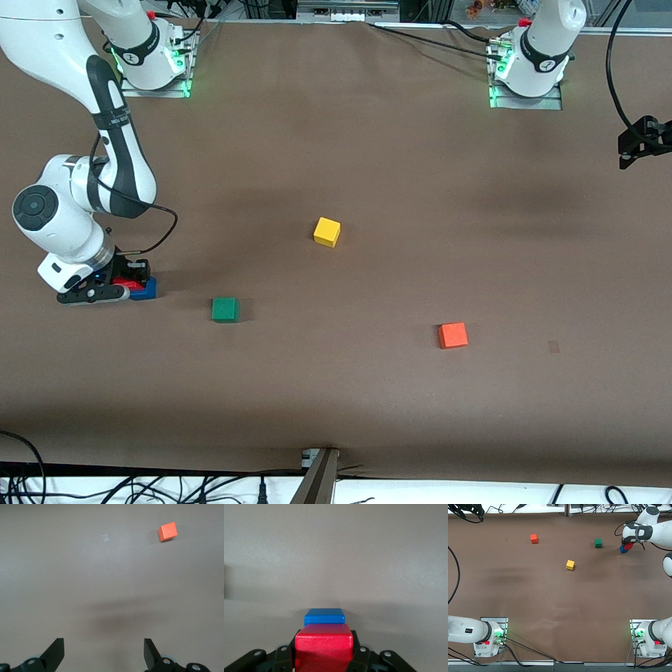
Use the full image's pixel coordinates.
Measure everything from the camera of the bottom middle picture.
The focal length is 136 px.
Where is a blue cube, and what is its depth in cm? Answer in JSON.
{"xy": [324, 616], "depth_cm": 16.6}
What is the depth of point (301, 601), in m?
0.209
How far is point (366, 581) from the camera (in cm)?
21.2
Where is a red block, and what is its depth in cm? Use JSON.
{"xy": [323, 645], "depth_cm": 11.9}
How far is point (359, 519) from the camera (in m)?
0.206
